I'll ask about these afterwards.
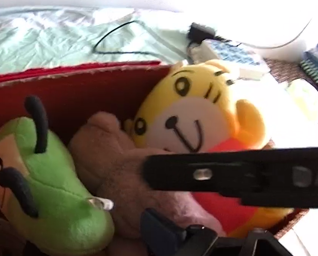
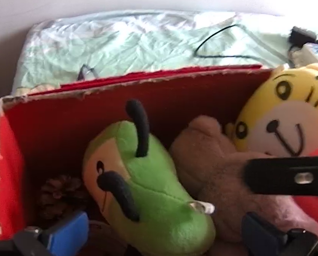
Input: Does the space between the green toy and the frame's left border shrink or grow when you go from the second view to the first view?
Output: shrink
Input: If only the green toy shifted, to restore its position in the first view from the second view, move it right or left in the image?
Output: left
